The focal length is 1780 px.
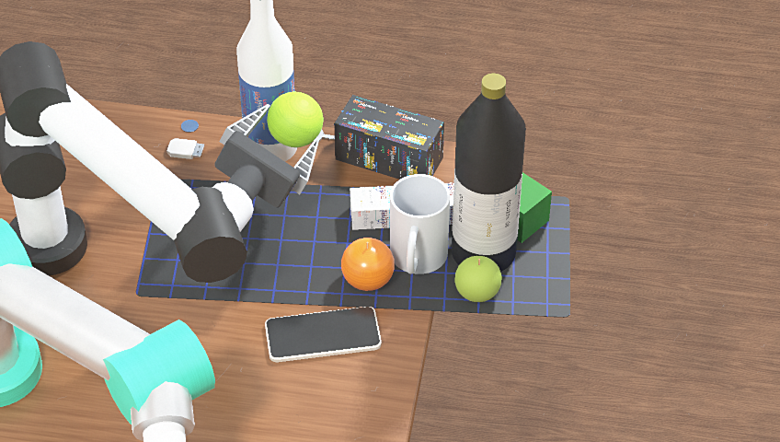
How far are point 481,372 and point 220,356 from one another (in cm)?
105.0

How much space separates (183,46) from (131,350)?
195.6cm

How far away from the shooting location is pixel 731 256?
11.362 feet

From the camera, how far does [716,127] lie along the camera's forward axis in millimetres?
3708

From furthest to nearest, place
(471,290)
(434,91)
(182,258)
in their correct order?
1. (434,91)
2. (471,290)
3. (182,258)

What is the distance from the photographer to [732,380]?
3256 millimetres

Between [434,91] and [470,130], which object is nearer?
[470,130]

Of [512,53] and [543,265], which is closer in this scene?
[543,265]

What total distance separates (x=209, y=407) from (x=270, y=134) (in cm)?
43.8

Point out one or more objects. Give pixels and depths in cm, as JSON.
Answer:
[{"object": "mug", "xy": [419, 223], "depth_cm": 231.9}, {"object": "bottle", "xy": [487, 176], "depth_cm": 225.4}]

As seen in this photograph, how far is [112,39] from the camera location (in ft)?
12.773

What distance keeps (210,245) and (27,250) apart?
33.5 cm

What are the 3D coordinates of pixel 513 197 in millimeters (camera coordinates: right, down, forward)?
(160, -30, 2302)

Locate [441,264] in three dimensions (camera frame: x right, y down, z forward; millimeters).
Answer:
(69, 59, 2399)

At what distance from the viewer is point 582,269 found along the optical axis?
3.440 metres

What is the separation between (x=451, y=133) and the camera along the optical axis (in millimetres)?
3695

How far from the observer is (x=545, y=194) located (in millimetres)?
2413

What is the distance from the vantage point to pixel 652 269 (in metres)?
3.440
